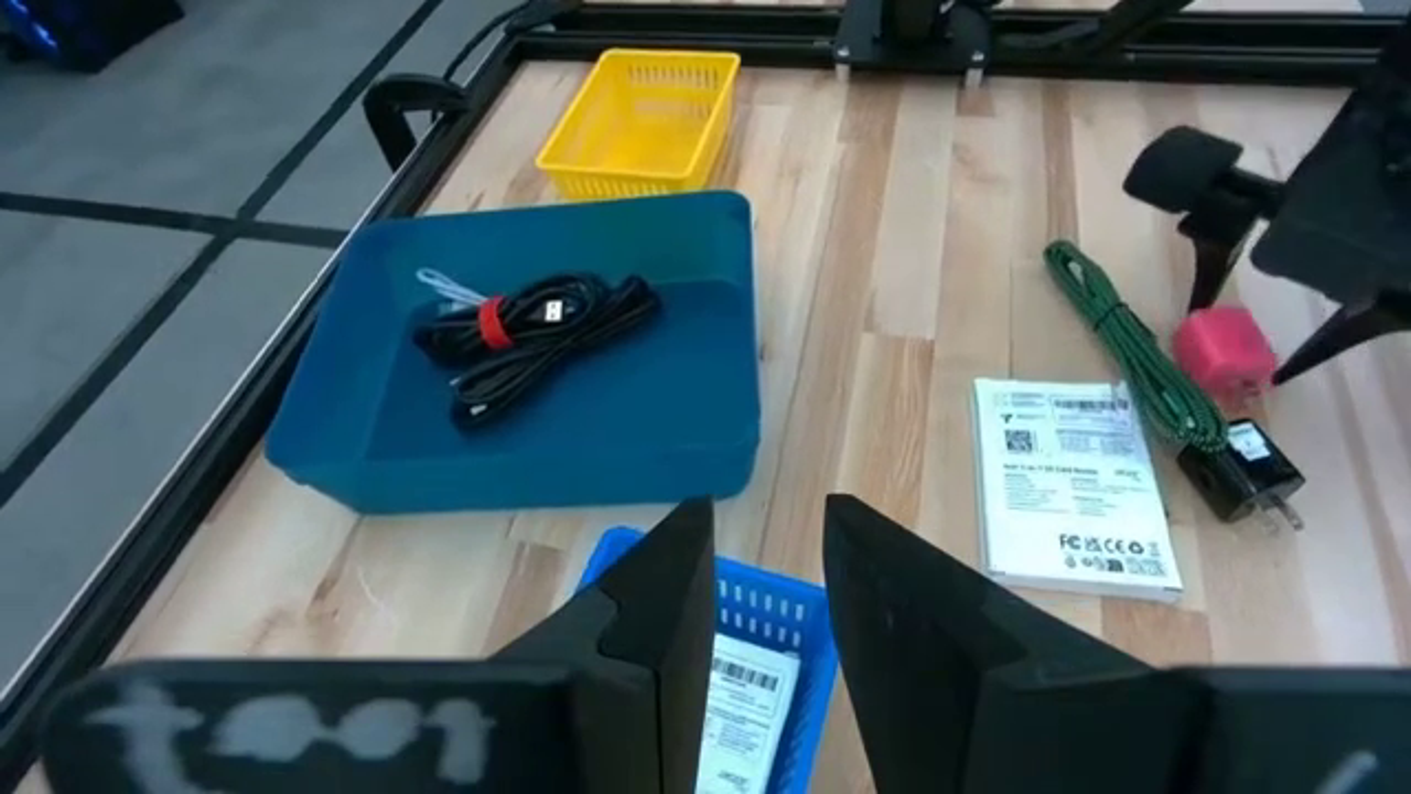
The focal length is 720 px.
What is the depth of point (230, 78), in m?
2.600
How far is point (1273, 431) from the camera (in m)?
0.383
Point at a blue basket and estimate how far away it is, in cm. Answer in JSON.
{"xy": [772, 616], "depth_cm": 31.4}
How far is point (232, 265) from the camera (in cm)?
194.1
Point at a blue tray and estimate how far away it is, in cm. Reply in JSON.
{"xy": [356, 426], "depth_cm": 42.9}
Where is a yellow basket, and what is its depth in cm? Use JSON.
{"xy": [633, 144], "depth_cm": 59.5}
